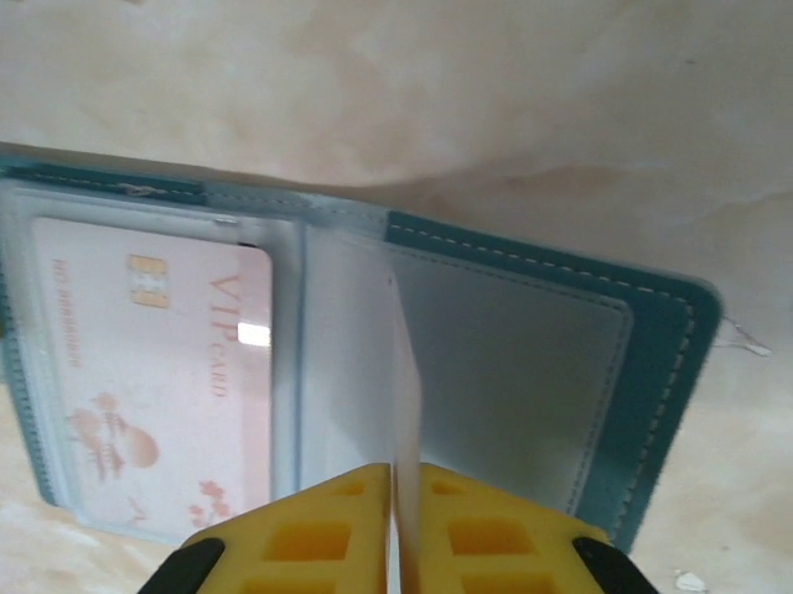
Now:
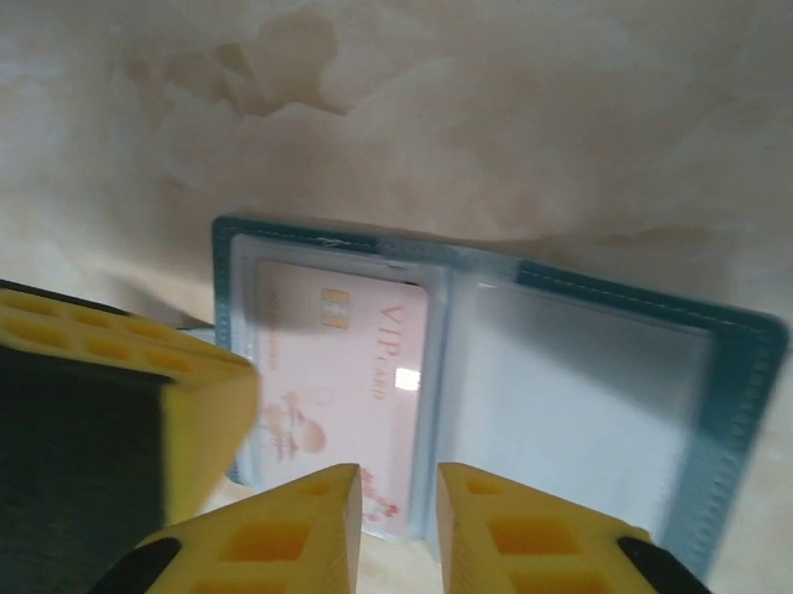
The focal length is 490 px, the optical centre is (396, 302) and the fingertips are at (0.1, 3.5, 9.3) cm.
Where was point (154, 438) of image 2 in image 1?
out of view
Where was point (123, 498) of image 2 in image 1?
out of view
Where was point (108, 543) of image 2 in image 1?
out of view
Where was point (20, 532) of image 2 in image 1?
out of view
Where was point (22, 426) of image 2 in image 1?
out of view
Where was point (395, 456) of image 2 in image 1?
[249, 464]
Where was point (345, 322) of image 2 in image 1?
[163, 299]
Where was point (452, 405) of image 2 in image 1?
[317, 399]
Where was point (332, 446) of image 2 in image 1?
[167, 457]
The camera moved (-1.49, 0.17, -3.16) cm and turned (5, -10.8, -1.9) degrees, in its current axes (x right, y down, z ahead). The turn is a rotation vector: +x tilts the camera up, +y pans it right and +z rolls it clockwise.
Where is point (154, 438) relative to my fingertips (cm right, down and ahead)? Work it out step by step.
Same point in image 1: out of view, so can't triangulate
Depth ~ 9.0 cm
Right of the camera = (x - centre x) * depth / focal length = (154 - 396) * 9.0 / 490 = -4.4 cm
Down from the camera = (y - centre y) * depth / focal length = (438 - 302) * 9.0 / 490 = 2.5 cm
From the fingertips = (right, down, depth) - fingertips = (-4.4, 2.5, 9.0) - (0.1, 3.5, 9.3) = (-4.5, -1.0, -0.3) cm
Between the fingers? maybe
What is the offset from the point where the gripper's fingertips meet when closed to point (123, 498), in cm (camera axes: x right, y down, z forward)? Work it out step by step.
Same point in image 1: out of view, so can't triangulate
Depth ~ 8.8 cm
Right of the camera = (x - centre x) * depth / focal length = (123 - 396) * 8.8 / 490 = -4.9 cm
Down from the camera = (y - centre y) * depth / focal length = (498 - 302) * 8.8 / 490 = 3.5 cm
From the fingertips = (right, down, depth) - fingertips = (-4.9, 3.5, 8.8) - (0.1, 3.5, 9.3) = (-5.0, 0.0, -0.5) cm
Between the fingers? no
